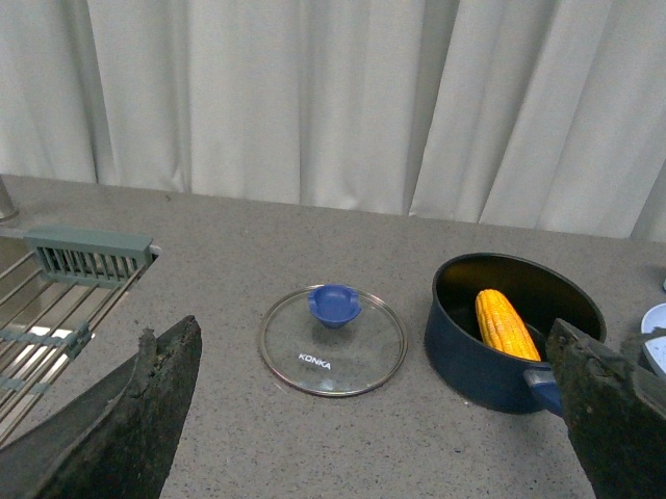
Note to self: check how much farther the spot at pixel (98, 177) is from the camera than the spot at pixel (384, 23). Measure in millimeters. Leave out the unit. 218
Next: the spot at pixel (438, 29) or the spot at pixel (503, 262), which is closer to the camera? spot at pixel (503, 262)
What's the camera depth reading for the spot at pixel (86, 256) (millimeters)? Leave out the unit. 628
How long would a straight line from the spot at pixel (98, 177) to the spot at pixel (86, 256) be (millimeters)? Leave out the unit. 237
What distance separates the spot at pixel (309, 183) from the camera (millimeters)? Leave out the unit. 742
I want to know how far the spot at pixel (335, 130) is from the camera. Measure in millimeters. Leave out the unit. 678
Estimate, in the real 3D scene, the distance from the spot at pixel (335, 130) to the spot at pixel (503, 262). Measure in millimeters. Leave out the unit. 347
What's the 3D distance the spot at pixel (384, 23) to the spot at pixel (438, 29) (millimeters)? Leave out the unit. 79
